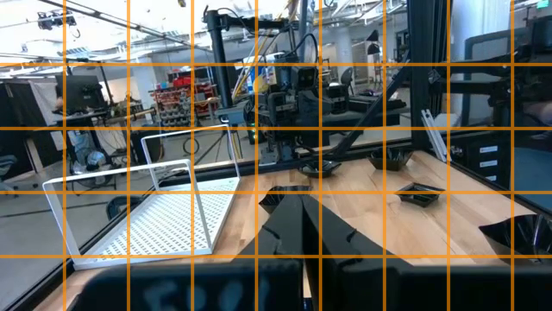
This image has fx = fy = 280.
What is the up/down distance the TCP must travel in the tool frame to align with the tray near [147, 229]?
Down: 7.9 inches.
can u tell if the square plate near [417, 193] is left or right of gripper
Right.
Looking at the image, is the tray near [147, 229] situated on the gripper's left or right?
Left.
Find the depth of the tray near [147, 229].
17.2 inches.
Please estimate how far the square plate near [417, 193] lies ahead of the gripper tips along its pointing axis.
10.2 inches.
